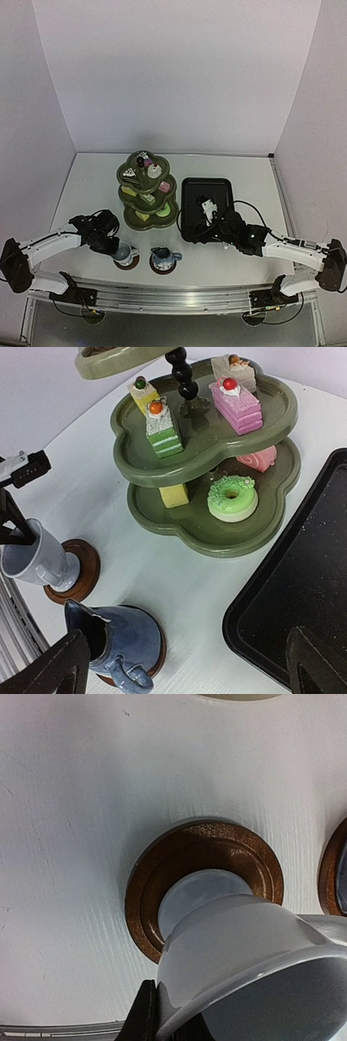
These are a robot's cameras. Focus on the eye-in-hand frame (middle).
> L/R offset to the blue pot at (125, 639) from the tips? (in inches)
About 2.4 inches to the left.
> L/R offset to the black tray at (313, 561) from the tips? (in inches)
About 6.3 inches to the right.
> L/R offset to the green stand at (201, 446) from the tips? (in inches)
About 0.6 inches to the right.
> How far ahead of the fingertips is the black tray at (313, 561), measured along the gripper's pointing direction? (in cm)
That'd be 17.6 centimetres.
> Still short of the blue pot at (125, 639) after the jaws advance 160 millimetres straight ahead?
No
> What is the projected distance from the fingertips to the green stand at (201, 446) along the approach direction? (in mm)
Looks like 197 millimetres.
